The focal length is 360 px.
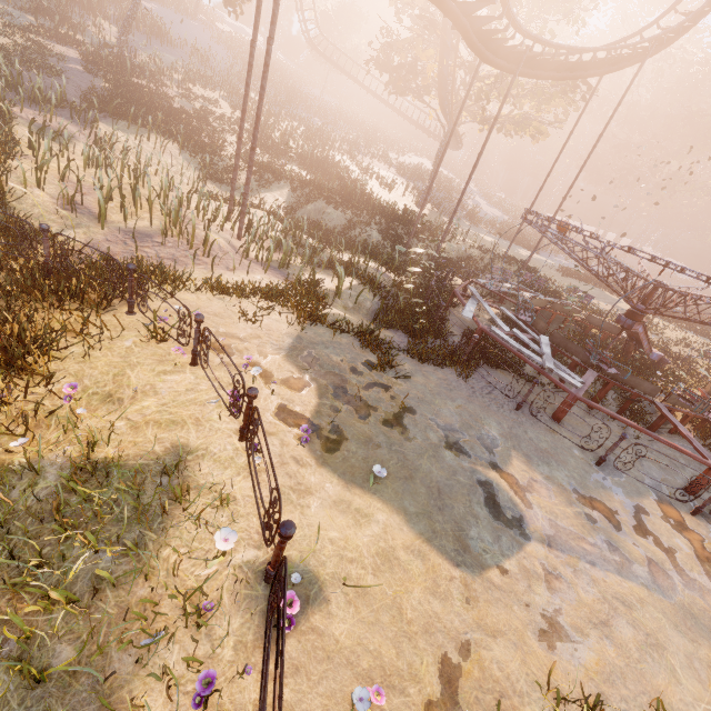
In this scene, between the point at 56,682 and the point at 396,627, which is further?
the point at 396,627

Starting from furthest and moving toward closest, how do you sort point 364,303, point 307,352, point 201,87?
point 201,87
point 364,303
point 307,352

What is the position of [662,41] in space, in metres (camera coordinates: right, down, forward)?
(14.50, -14.81, 16.78)

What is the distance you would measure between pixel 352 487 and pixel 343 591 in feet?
4.72

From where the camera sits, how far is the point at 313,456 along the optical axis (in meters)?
5.50

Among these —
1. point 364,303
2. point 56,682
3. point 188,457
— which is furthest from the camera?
point 364,303

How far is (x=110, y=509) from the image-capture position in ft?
12.5

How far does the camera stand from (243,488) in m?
4.60

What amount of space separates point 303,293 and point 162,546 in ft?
24.1

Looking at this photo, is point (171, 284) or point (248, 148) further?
point (248, 148)

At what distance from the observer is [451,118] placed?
2642 cm

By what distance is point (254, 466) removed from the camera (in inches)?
177

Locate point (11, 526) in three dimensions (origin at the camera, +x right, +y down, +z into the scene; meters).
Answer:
(-3.53, 1.75, 3.65)

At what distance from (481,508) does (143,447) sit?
5106mm

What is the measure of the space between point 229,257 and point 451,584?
33.6 feet

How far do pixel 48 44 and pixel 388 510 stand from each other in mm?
31266

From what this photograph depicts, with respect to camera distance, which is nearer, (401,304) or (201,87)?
(401,304)

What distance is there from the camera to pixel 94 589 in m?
3.17

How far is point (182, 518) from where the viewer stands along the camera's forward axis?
13.3ft

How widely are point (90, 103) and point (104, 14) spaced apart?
22334 millimetres

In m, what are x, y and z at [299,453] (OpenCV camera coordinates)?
(-0.86, 1.50, 5.42)

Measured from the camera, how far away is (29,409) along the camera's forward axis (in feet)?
15.9

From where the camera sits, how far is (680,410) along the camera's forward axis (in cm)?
1020
